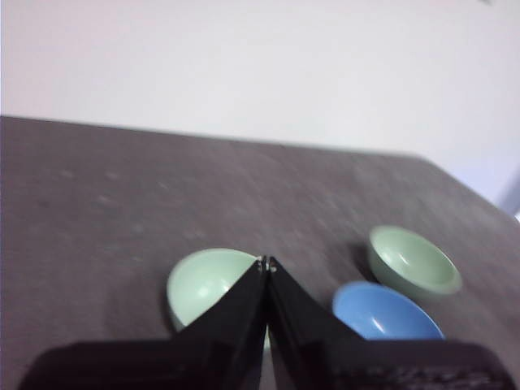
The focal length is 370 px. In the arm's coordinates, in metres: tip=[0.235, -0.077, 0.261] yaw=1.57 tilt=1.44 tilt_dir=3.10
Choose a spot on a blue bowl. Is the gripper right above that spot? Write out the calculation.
Blue bowl: at (379, 313)
Spot straight below the gripper: below the picture
Error right in the picture ≈ 0.217 m
Error up in the picture ≈ 0.247 m
Picture right, in the arm's axes = (cos(yaw), sin(yaw)) = (cos(1.57), sin(1.57)) = (0.001, 1.000)
Picture up, in the arm's axes = (-sin(yaw), cos(yaw)) = (-1.000, 0.001)
Move = error right · picture right + error up · picture up = 0.217 · (0.001, 1.000) + 0.247 · (-1.000, 0.001) = (-0.247, 0.217) m
New position = tip + move = (0.235, -0.077) + (-0.247, 0.217) = (-0.012, 0.140) m
Length of the move = √((-0.247)² + 0.217²) = 0.329 m
Lined up (within 0.02 m)? 0.329 ≥ 0.02, so no
